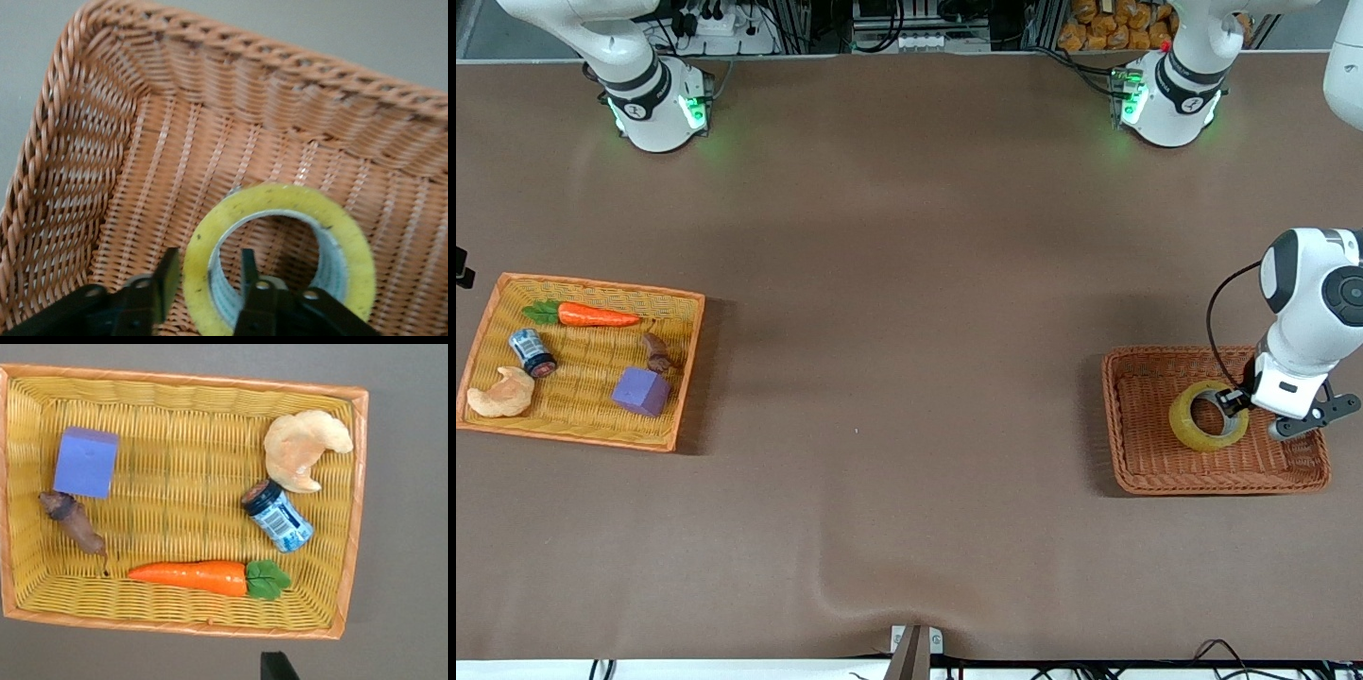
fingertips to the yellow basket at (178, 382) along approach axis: 341 mm.
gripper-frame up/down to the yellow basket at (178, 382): 132 mm up.
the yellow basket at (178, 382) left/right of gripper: Right.
